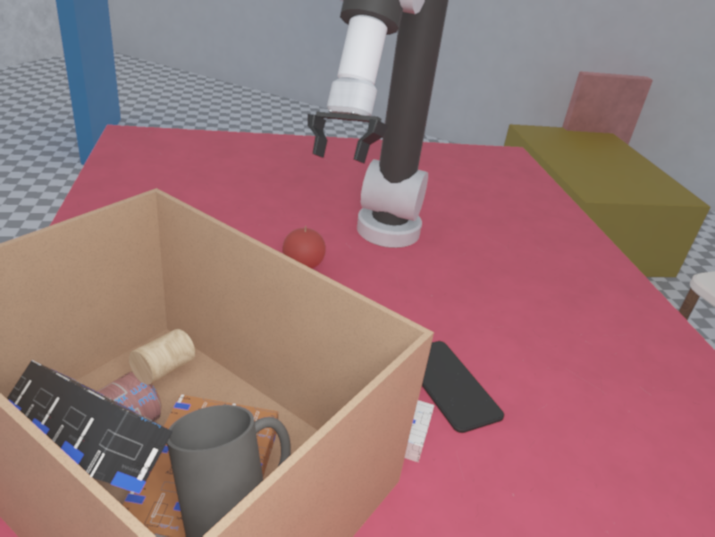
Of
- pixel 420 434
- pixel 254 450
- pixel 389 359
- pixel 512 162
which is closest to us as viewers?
pixel 254 450

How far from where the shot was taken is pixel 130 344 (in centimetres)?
79.8

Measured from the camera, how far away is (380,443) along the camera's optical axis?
561 mm

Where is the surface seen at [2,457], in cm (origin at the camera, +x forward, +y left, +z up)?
(48.8, 29.2, -15.6)

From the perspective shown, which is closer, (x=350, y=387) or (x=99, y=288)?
(x=350, y=387)

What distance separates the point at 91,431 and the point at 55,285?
1.003 feet

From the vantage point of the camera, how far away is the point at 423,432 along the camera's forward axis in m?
0.703

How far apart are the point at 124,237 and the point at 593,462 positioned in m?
0.636

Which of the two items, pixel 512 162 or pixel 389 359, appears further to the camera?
pixel 512 162

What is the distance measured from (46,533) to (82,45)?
2331 mm

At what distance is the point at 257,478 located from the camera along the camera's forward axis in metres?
0.516

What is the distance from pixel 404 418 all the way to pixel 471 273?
51.9 centimetres

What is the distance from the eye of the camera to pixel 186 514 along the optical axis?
504 millimetres

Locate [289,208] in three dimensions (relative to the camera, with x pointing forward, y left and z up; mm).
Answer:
(1192, 137, 120)

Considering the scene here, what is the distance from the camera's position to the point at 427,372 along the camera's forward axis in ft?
2.698

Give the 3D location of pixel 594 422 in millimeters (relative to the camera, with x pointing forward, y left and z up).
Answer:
(789, -316, -205)

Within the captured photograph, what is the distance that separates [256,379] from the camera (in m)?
0.758

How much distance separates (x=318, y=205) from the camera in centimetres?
121.9

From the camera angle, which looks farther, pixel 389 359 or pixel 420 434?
pixel 420 434

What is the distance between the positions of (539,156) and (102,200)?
1.819m

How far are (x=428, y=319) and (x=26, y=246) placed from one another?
22.34 inches

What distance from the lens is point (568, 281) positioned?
108.0 centimetres

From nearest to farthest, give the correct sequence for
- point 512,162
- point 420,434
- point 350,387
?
point 350,387 < point 420,434 < point 512,162
